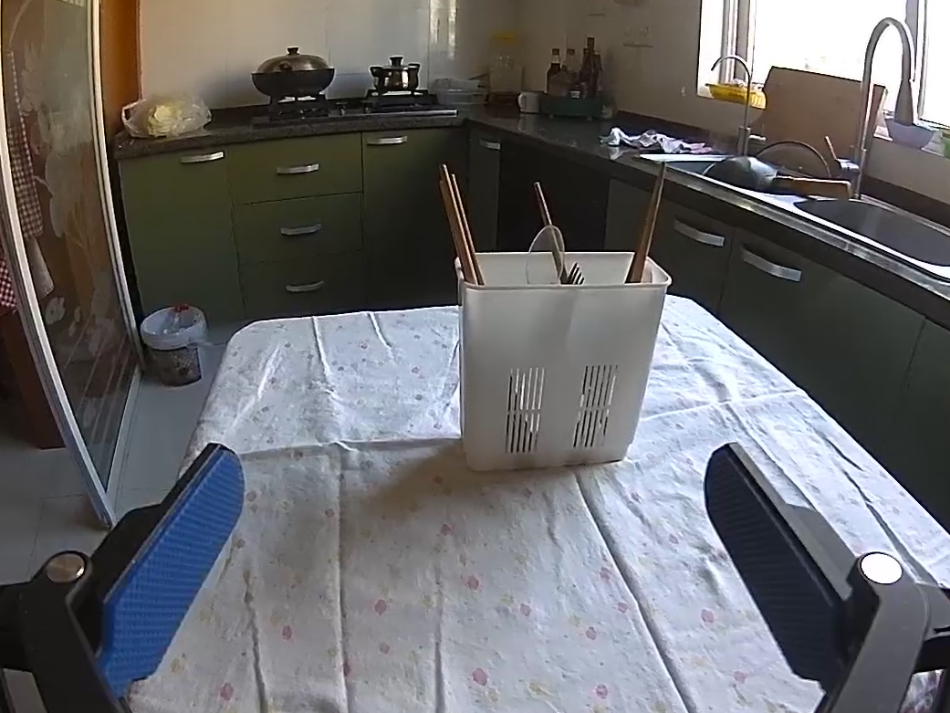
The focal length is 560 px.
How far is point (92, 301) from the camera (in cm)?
133.3
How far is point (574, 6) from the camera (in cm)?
212.0
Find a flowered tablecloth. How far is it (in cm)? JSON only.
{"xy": [442, 656], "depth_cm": 27.1}
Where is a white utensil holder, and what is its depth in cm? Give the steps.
Pixel: (562, 360)
Edge pixels: (461, 362), (652, 359)
Size in pixels = √((652 - 461)² + (362 - 359)²) = 191 px
Physical size ≈ 13.8 cm
Distance = focal length × physical size / size in pixels = 560 × 13.8 / 191 = 40.5 cm
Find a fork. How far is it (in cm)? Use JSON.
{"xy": [574, 275], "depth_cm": 39.2}
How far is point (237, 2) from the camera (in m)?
1.99
